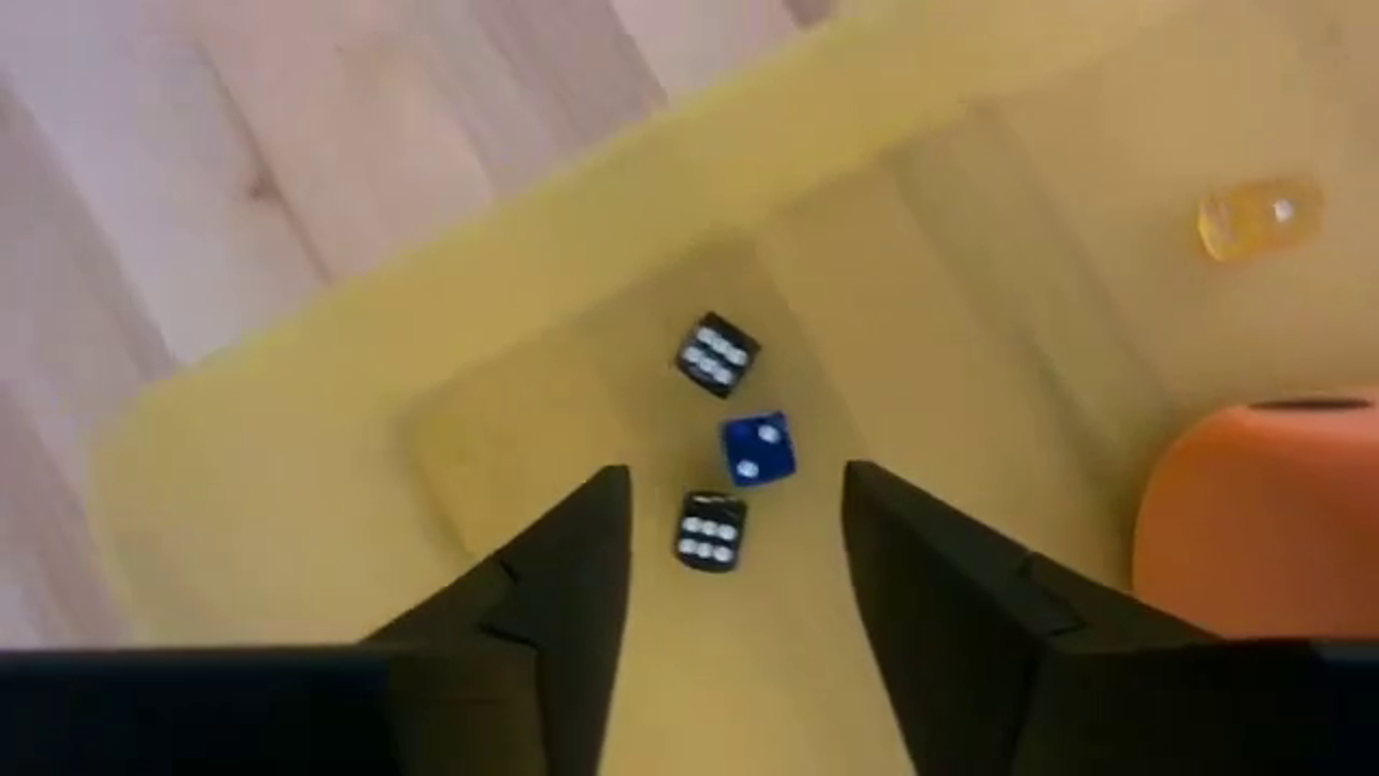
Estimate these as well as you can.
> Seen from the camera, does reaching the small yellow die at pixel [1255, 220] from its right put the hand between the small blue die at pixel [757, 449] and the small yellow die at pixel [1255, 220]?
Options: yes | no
no
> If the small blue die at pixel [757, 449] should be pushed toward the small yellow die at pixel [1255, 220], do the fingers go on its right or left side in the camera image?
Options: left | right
left
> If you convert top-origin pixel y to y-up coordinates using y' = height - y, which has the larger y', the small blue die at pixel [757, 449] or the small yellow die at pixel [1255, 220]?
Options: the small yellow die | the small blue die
the small yellow die
